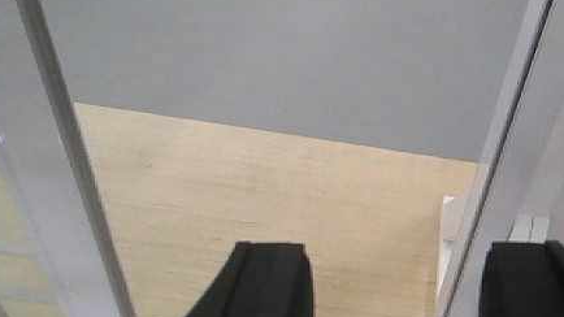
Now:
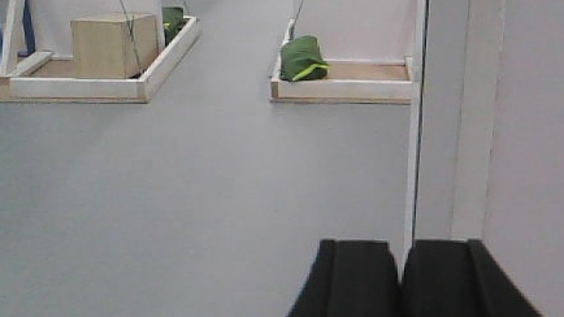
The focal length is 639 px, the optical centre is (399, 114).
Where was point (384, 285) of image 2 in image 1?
on the gripper
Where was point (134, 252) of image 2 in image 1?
[221, 11]
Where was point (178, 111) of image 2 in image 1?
out of view
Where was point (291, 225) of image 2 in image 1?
[373, 8]
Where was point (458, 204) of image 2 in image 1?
out of view
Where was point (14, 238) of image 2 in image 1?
out of view
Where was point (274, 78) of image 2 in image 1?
out of view
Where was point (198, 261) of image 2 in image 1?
[280, 31]
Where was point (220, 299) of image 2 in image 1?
[299, 73]
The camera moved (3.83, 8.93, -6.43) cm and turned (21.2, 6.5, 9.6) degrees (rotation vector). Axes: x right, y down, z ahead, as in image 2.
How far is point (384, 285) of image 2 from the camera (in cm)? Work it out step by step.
Match in image 1: it moves with the camera, so can't triangulate
Depth by eye ~ 9.7 cm
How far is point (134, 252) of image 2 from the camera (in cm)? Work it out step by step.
Match in image 1: (221, 11)
Lens distortion: small
With the camera's turn undone = (221, 11) rotated by (-21.2, -6.5, -9.6) degrees = (140, 290)
Shift in y = 290 - 252 = 38 px
Pixels from centre = 290 - 114 = 176 px
Depth = (focal length * move down - pixels from centre * move ahead) / shift = (639 * 8.93 - 176 * (-6.43)) / 38 = (5706.27 - (-1131.68)) / 38 = 6837.95 / 38 = 179.9 cm
